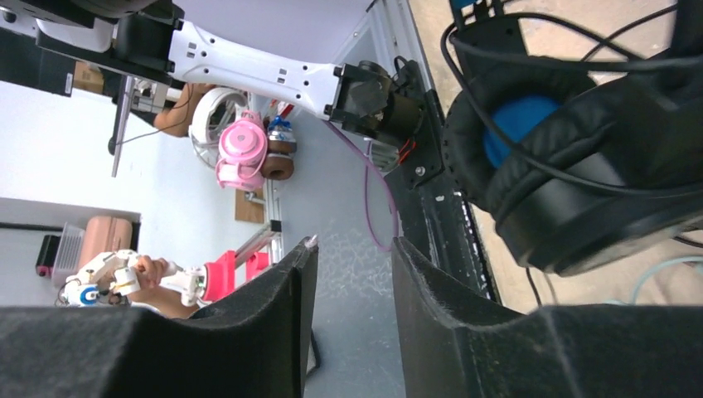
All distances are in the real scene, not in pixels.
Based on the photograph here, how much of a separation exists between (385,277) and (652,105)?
0.461 metres

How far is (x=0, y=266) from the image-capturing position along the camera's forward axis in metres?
1.987

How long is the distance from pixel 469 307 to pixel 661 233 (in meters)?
0.116

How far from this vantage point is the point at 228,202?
276.1 centimetres

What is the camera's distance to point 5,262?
6.567 feet

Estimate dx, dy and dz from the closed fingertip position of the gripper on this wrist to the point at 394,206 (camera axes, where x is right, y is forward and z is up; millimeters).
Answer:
(57, 407, 14)

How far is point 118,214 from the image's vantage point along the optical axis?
2.290m

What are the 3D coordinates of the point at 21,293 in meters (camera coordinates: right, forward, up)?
(-1.897, 2.007, -0.501)

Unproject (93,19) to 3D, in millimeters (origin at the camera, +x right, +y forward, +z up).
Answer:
(-142, 190, 99)

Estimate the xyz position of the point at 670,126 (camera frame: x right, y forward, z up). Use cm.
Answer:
(9.5, 10.8, 2.4)

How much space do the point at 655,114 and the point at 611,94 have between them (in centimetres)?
2.2

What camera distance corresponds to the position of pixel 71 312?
0.111ft

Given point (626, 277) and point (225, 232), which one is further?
point (225, 232)

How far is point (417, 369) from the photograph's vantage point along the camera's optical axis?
0.287ft

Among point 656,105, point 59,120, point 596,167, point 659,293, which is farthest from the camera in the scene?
point 59,120

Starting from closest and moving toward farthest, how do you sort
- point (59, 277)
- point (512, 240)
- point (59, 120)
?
point (512, 240) < point (59, 277) < point (59, 120)

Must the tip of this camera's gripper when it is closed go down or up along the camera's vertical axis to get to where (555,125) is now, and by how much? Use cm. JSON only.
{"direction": "up", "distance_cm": 4.7}

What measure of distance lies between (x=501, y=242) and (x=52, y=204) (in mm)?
2575

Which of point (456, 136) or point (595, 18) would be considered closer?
point (456, 136)

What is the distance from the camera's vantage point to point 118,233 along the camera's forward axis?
7.163 feet

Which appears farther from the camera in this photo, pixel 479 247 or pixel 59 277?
pixel 59 277

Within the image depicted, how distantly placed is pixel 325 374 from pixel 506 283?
1.300ft

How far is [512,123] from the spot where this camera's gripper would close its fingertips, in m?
0.136

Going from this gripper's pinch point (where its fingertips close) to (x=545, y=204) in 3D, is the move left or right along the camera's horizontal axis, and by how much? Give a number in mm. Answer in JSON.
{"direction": "right", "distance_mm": 78}

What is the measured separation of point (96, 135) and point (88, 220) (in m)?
0.553

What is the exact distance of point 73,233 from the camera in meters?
2.133

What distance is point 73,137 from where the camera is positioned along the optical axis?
88.09 inches
